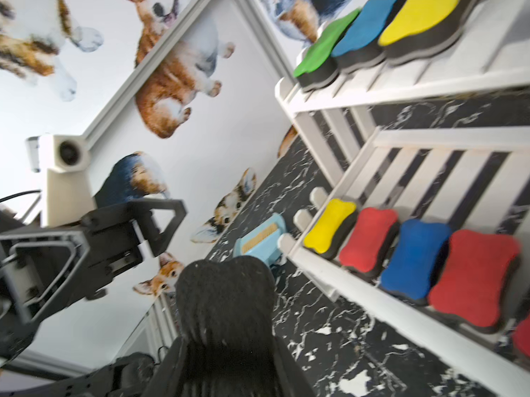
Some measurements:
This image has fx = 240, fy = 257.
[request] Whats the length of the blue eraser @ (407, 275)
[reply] Somewhere around 7.0 centimeters.
